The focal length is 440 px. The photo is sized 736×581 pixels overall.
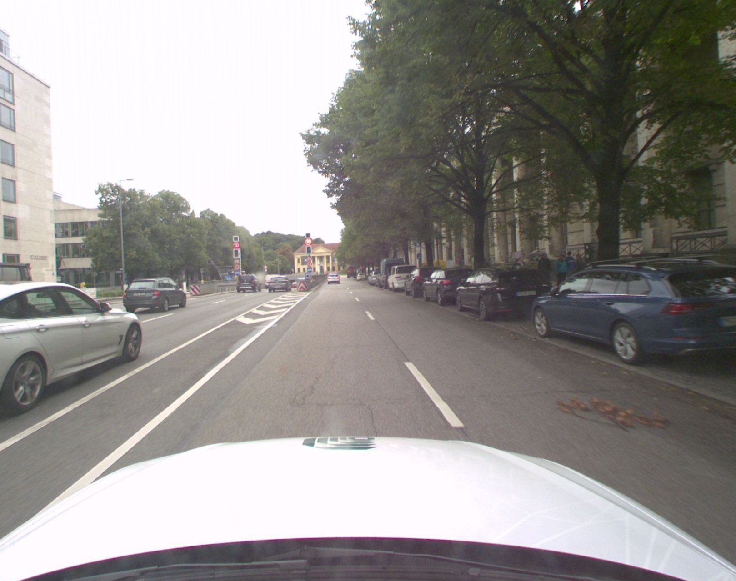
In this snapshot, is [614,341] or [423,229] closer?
[614,341]

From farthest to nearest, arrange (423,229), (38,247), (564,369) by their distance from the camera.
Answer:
(38,247), (423,229), (564,369)

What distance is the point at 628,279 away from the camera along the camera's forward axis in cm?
718

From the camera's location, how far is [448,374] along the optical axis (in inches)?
258

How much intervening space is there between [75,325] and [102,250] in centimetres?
6204

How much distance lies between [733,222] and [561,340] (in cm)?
1350

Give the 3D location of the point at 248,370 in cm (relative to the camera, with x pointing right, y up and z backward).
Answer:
(-191, -125, -693)

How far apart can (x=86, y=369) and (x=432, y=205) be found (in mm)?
22458

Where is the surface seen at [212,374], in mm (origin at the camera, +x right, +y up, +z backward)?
(-2375, -1256, -6577)

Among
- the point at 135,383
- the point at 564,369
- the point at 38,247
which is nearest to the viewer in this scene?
the point at 135,383

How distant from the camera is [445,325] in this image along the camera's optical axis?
1250 centimetres

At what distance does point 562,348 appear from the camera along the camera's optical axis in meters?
8.61

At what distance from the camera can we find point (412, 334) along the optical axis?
10.7 metres

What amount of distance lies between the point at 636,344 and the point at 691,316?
31.7 inches

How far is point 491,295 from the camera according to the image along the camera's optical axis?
1215 centimetres

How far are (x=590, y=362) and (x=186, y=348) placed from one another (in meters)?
7.54

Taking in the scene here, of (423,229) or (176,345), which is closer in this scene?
(176,345)

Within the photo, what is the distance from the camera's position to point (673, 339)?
6200 millimetres

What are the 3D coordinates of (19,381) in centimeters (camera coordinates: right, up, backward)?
(-393, -101, -470)

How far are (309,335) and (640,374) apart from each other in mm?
6752

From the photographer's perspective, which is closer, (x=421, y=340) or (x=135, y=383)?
(x=135, y=383)

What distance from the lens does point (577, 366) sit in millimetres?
7118

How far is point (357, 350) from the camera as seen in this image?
28.4ft
